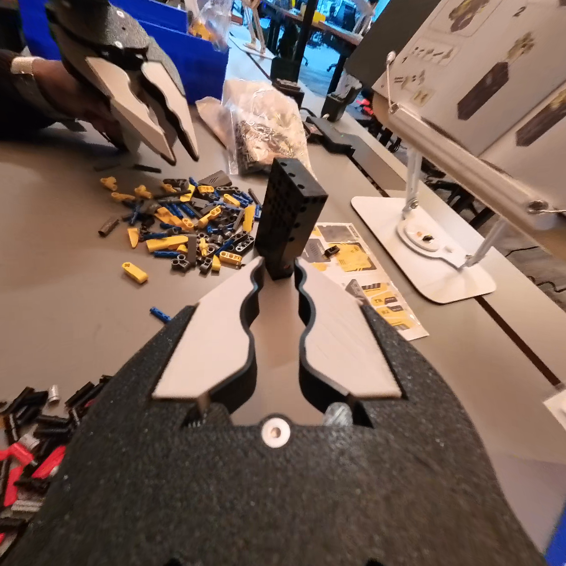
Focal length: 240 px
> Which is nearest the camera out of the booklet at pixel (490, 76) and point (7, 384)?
Point (7, 384)
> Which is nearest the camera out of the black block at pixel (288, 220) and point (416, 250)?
The black block at pixel (288, 220)
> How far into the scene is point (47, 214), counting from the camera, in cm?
About 23.0 centimetres
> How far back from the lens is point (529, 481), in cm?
About 19.8 centimetres
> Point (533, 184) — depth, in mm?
About 199 millimetres
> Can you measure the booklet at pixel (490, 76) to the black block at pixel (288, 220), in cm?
About 23.6 centimetres
